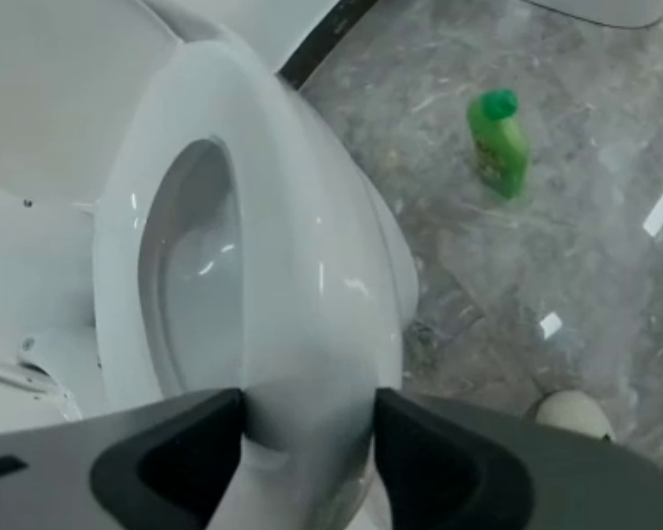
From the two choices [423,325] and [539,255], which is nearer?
[539,255]

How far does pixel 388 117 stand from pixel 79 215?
0.981m

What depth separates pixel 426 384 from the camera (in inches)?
18.24

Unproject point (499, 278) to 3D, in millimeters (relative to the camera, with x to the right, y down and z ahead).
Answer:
(292, 23, 423)

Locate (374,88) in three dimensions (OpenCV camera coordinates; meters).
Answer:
(0.120, -0.460, 0.609)

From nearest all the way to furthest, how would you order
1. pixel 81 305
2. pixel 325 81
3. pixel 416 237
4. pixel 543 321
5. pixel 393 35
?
pixel 543 321, pixel 416 237, pixel 393 35, pixel 325 81, pixel 81 305

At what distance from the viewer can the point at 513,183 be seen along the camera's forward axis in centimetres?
37.2

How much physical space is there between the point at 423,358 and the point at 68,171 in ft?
3.362

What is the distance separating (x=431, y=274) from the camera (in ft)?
1.604

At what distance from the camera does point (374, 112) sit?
601 millimetres

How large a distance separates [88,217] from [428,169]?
1014mm

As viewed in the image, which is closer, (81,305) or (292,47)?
(292,47)

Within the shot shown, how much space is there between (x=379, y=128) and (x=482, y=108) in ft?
1.173

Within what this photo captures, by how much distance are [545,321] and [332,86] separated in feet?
2.561

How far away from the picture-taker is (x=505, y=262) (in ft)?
1.379

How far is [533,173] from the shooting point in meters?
0.402

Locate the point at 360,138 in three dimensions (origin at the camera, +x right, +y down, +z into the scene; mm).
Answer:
(76, -314, 617)

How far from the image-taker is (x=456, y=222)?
0.473 metres

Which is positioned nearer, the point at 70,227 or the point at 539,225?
the point at 539,225

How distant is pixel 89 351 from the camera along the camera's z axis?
2.212ft

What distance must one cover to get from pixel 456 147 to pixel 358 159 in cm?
22.7

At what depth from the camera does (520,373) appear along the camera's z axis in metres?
0.383

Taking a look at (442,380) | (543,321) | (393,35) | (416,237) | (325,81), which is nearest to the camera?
(543,321)
